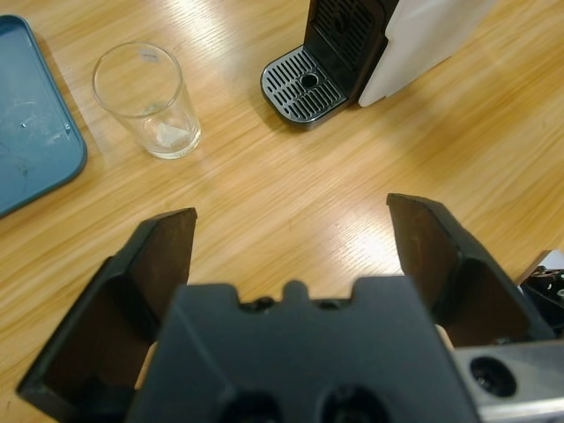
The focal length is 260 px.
1. Is it the spot at column 233, row 166 or the spot at column 152, row 307 that's farther from the camera?
Of the spot at column 233, row 166 and the spot at column 152, row 307, the one farther from the camera is the spot at column 233, row 166.
2. How much distance separates the camera from the tumbler near column 148, row 99?
In this image, the depth of the tumbler near column 148, row 99 is roughly 0.295 m.
3. Camera-to-spot at column 70, row 194 range?
The depth at the spot at column 70, row 194 is 0.269 m.
4. Please determine how far apart the tumbler near column 148, row 99 and the spot at column 70, row 194 are.
The segment joining the tumbler near column 148, row 99 and the spot at column 70, row 194 has a length of 0.132 m.
5. What's the depth to the spot at column 207, row 36?
In camera coordinates, the spot at column 207, row 36 has a depth of 0.319 m.
6. Report the depth value at the spot at column 351, row 219.
The distance from the camera to the spot at column 351, row 219 is 0.297 m.
7. Estimate depth: the spot at column 544, row 166.
In this image, the depth of the spot at column 544, row 166 is roughly 0.337 m.
